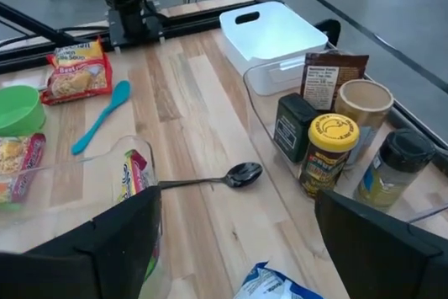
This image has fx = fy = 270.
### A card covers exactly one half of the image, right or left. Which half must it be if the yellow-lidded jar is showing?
left

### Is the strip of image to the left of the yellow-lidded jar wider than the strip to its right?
yes

